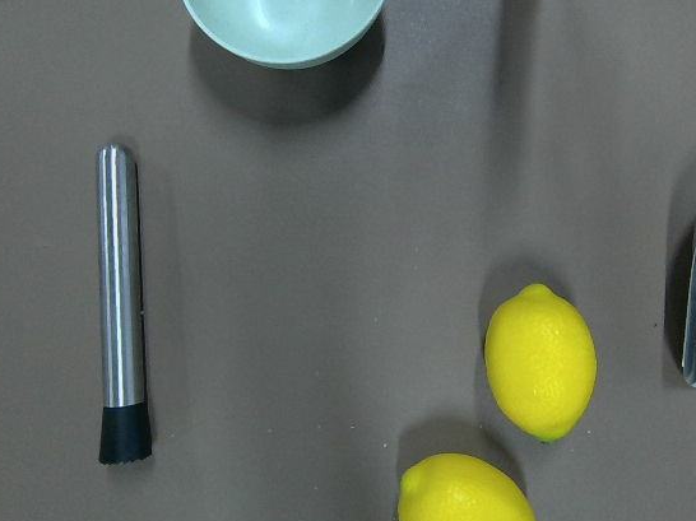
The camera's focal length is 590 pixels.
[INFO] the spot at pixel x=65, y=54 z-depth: 0.419 metres
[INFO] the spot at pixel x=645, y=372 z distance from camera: 0.384 metres
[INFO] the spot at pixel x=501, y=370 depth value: 0.344 metres
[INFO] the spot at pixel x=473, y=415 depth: 0.391 metres
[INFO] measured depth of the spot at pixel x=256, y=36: 0.394 metres
